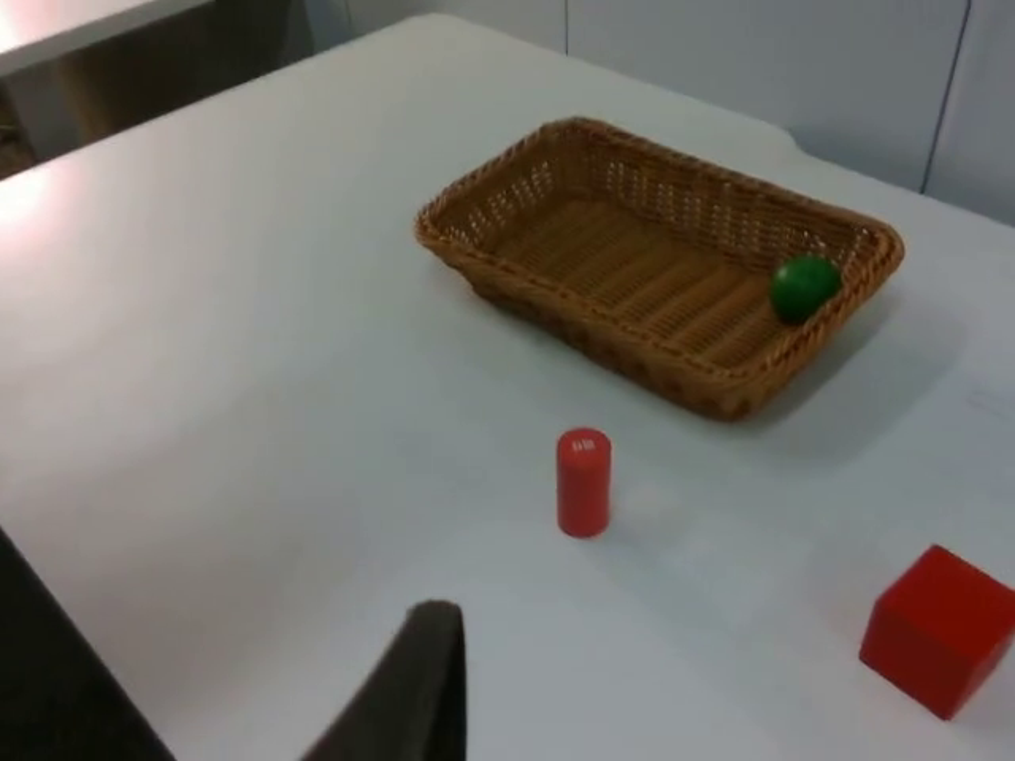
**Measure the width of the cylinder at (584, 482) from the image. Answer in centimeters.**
2.8 cm.

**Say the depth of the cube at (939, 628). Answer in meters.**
0.418 m.

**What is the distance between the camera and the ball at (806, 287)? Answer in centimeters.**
60.7 cm.

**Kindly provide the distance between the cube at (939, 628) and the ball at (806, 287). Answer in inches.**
10.0 in.

